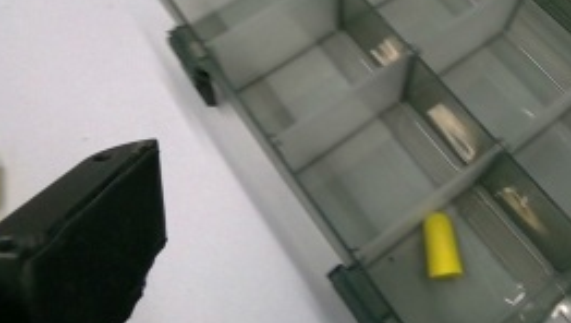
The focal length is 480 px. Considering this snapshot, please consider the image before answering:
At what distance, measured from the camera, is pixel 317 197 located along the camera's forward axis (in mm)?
199

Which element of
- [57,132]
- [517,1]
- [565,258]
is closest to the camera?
[565,258]

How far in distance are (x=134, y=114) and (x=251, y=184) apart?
0.066 m

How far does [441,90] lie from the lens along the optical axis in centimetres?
16.9

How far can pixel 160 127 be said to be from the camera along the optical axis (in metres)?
0.221

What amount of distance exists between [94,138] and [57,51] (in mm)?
55

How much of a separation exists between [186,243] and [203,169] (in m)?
0.032

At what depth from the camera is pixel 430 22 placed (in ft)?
0.721

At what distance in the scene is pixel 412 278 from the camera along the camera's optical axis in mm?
183

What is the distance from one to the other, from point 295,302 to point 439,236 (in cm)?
6.0

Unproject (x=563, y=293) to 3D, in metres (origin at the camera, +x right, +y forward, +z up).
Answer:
(0.085, 0.140, -0.041)

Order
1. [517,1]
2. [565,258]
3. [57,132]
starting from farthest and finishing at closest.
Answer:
[57,132] → [517,1] → [565,258]

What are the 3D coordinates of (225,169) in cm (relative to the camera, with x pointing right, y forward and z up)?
(-2.5, 21.0, -0.3)

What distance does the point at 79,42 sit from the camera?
0.244 m

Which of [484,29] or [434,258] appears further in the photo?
[484,29]

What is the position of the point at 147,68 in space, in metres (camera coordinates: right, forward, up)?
(-0.066, 0.233, 0.045)

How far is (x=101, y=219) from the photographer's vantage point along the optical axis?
7.3 centimetres

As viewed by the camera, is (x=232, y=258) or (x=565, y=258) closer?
(x=565, y=258)

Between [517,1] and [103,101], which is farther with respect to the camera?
[103,101]

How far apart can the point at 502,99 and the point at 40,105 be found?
0.701ft

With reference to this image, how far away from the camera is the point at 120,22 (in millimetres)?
244

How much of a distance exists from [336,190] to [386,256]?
0.033m

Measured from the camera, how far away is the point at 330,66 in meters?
0.219
